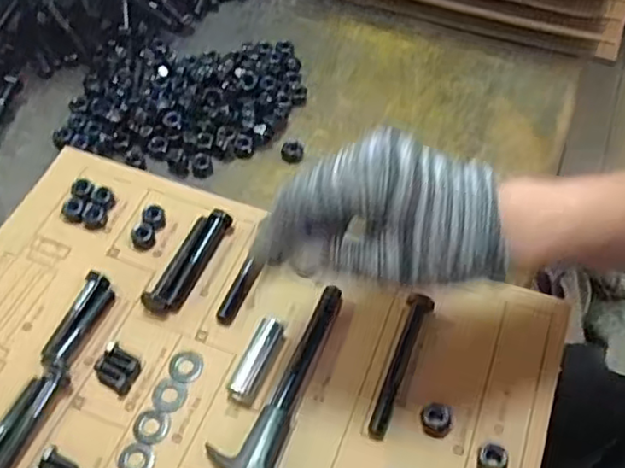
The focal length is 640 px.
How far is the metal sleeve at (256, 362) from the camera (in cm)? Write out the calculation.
Endpoints: (278, 319), (235, 401)
Real span ~ 5.5 cm
Apparent span = sqrt((278 - 235)**2 + (401 - 319)**2) = 93 px
Depth = focal length * real span / apparent span = 640 * 5.5 / 93 = 37.8 cm
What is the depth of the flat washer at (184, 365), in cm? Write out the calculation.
Endpoints: (168, 366), (203, 366)
Real span ~ 2.1 cm
Apparent span = 203 - 168 = 35 px
Depth = focal length * real span / apparent span = 640 * 2.1 / 35 = 38.4 cm
